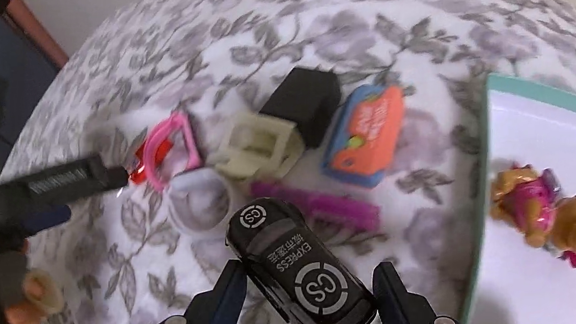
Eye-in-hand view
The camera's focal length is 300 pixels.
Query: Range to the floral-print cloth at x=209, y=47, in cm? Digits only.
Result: 30.1
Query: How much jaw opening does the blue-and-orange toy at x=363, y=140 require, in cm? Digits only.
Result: 4.0
